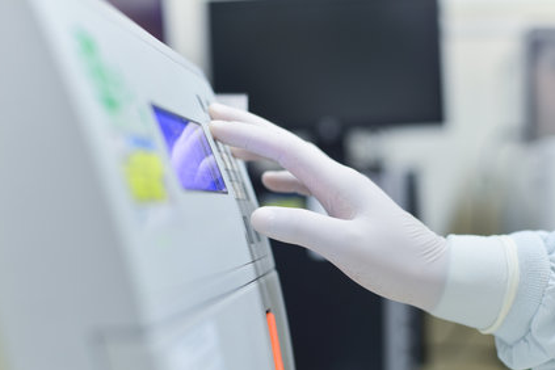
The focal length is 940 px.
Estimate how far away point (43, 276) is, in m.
0.447
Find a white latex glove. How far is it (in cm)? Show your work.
Location: (349, 213)
Edge pixels: (210, 110), (441, 291)
Size in the image = sqrt((441 - 210)^2 + (291 - 110)^2) = 293 px
Real size: about 19.8 cm
Depth = focal length * real size / size in the image = 940 * 19.8 / 293 = 63.5 cm
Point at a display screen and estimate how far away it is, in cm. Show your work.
Location: (189, 152)
Edge pixels: (154, 105), (218, 192)
Size in the image = sqrt((218 - 154)^2 + (192 - 105)^2) = 108 px
Real size: about 6.3 cm
Depth = focal length * real size / size in the image = 940 * 6.3 / 108 = 54.8 cm
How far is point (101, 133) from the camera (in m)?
0.449
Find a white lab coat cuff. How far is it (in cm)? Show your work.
Location: (479, 281)
Edge pixels: (469, 326), (491, 236)
Size in the image = sqrt((491 - 469)^2 + (326 - 236)^2) = 93 px
Real size: about 6.5 cm
Depth = focal length * real size / size in the image = 940 * 6.5 / 93 = 65.7 cm
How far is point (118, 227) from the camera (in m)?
0.440
